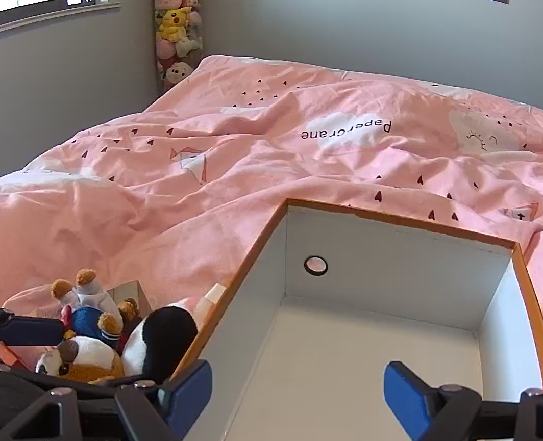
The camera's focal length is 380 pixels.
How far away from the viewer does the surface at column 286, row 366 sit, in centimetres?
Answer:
The camera is 32.4 centimetres from the surface at column 286, row 366.
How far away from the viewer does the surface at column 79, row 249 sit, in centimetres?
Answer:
The camera is 39.4 centimetres from the surface at column 79, row 249.
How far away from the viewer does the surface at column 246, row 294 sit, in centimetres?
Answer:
The camera is 27.6 centimetres from the surface at column 246, row 294.
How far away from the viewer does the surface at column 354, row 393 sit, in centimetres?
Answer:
The camera is 29.5 centimetres from the surface at column 354, row 393.
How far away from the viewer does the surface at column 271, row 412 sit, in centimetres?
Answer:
The camera is 28.4 centimetres from the surface at column 271, row 412.
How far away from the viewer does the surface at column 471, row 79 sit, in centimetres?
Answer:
The camera is 167.9 centimetres from the surface at column 471, row 79.
